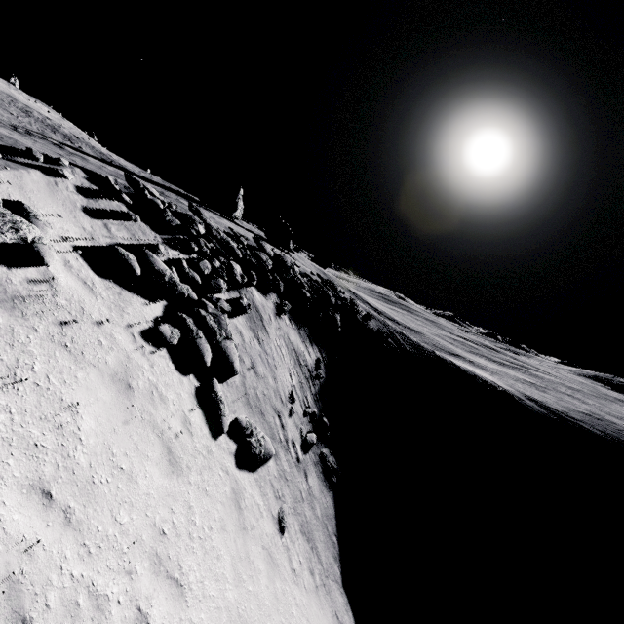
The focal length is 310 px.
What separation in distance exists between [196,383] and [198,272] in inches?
211

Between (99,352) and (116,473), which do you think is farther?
(99,352)

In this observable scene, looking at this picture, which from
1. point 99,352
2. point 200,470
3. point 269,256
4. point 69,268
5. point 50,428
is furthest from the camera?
point 269,256

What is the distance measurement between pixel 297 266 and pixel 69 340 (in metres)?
22.3

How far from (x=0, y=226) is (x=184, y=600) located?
870 centimetres

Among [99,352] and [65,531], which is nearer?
[65,531]

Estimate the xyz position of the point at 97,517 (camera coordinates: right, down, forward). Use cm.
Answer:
(-393, 375, 571)

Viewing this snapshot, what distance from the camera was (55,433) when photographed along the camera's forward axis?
5.66m

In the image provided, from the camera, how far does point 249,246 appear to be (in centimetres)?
2377

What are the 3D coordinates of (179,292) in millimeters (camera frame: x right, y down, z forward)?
(-4770, -722, 11266)

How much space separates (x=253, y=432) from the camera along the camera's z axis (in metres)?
12.1

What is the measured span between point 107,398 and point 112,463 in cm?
141

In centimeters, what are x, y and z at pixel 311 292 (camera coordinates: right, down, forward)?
(-4, -174, 2720)

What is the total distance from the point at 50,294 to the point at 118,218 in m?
5.87

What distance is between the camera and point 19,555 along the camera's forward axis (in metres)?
4.46

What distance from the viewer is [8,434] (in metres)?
5.05

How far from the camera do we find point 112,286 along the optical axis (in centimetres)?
920

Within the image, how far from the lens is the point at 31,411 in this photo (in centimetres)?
551

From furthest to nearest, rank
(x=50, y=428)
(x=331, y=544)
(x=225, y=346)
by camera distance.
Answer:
(x=331, y=544), (x=225, y=346), (x=50, y=428)

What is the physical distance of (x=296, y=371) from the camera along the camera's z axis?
1881 cm

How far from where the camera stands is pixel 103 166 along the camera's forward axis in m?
27.7

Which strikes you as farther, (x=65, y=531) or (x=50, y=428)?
(x=50, y=428)

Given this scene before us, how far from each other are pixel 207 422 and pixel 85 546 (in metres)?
4.84
